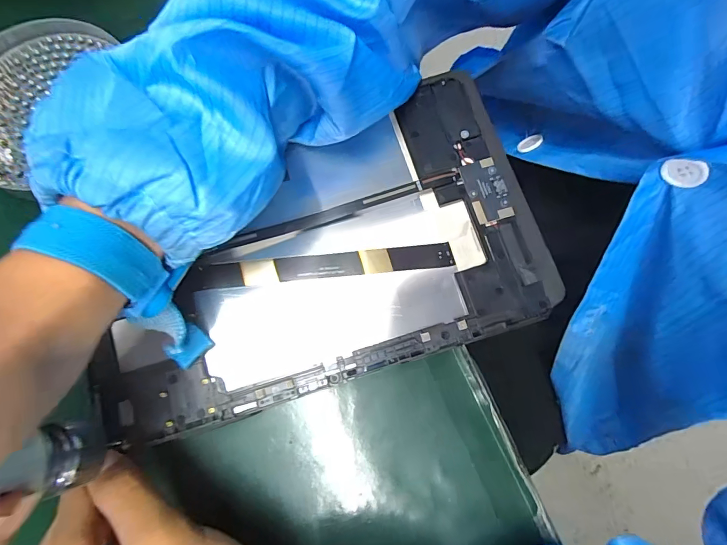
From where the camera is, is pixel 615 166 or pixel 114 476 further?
pixel 615 166

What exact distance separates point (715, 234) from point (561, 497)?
0.904 m

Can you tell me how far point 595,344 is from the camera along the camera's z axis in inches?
12.44

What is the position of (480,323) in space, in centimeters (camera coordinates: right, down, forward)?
(6.2, 2.7, 21.6)

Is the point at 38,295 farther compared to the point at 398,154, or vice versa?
the point at 398,154

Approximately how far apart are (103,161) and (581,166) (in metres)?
0.275

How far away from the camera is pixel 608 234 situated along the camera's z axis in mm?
313

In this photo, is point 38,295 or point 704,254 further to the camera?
point 704,254

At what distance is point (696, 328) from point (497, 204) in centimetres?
12.9

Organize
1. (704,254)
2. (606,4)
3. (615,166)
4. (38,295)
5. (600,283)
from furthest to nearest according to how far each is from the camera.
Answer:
1. (600,283)
2. (615,166)
3. (704,254)
4. (606,4)
5. (38,295)

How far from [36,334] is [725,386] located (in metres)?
0.301

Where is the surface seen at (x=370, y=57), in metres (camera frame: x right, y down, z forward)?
(0.003, -0.100, 0.191)

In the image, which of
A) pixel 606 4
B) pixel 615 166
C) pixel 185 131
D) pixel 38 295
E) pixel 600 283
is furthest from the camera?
pixel 600 283

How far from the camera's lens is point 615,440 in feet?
1.352

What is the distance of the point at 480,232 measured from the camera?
0.749ft

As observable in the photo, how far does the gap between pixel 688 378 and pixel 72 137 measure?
1.079 ft

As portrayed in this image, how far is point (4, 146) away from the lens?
251 mm

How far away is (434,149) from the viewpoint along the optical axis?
23.6cm

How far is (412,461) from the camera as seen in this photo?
22.9cm

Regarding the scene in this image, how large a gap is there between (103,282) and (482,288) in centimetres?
17.3

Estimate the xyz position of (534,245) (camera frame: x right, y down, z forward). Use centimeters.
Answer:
(9.4, -1.5, 22.6)

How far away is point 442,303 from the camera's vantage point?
0.723 ft

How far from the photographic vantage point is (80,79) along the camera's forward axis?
0.166 metres
